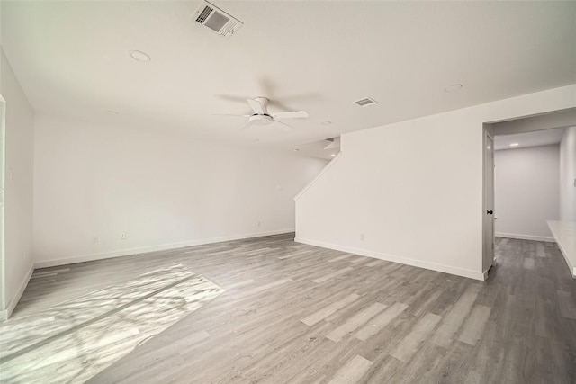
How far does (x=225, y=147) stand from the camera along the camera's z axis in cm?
622

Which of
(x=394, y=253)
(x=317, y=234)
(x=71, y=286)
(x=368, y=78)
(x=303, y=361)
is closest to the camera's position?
(x=303, y=361)

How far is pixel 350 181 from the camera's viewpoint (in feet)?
16.1

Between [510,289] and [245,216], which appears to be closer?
[510,289]

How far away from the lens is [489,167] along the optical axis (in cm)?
375

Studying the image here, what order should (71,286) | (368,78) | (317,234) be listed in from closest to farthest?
(368,78) < (71,286) < (317,234)

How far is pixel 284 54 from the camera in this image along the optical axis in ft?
7.20

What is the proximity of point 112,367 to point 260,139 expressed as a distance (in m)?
4.87

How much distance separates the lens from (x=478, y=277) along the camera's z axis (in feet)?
10.9

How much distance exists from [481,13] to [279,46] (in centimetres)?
158

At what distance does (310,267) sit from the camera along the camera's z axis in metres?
3.88

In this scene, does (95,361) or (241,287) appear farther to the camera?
(241,287)

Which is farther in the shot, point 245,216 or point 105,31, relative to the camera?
point 245,216

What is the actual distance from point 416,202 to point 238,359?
3671mm

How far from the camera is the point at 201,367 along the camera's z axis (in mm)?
1643

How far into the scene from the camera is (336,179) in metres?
5.16

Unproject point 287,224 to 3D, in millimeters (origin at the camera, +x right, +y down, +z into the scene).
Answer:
(-15, 1104, 7645)

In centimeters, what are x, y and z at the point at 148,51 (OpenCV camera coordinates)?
(-134, -135, 215)

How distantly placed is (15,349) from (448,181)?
17.6ft

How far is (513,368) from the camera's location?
5.34 feet

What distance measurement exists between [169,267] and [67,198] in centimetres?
240

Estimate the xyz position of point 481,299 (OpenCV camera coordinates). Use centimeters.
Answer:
(233, 129, 271)

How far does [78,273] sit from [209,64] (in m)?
3.92
